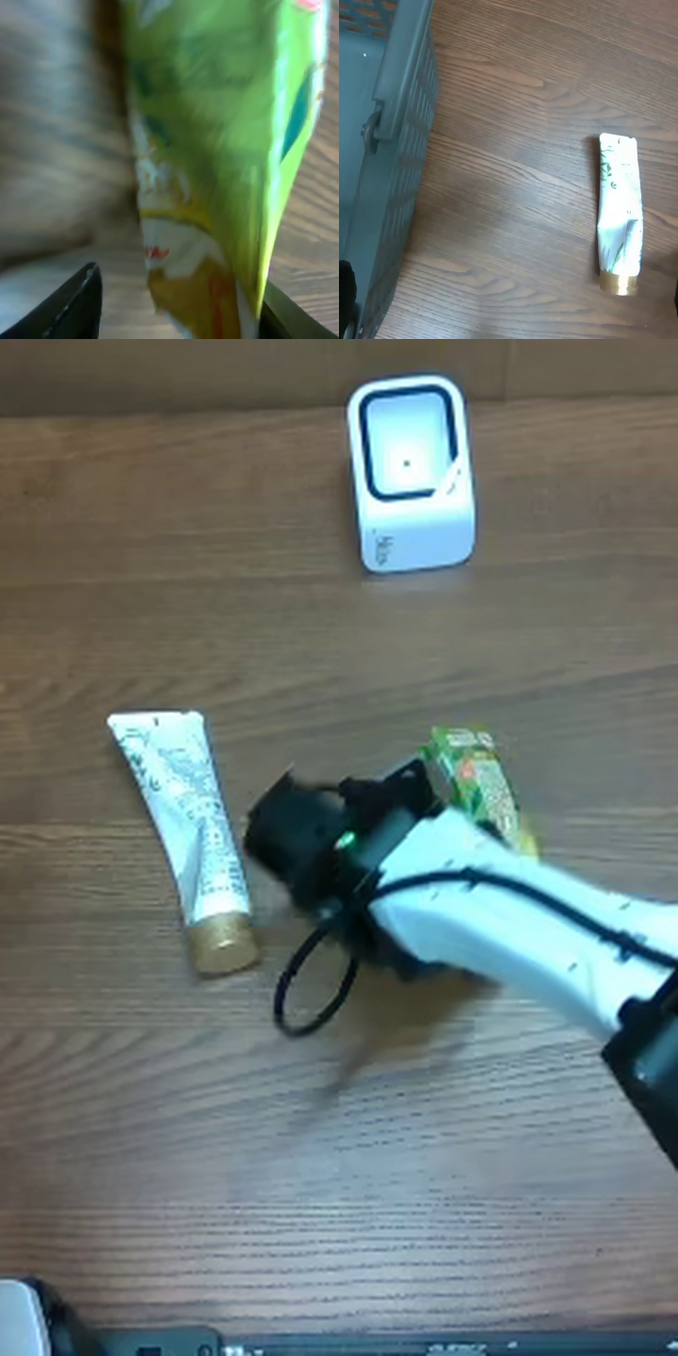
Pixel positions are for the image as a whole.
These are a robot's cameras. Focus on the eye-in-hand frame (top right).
The distance from the gripper fingertips to the gold cap at x=618, y=284 is what, in centimetres? Around 34.6cm.
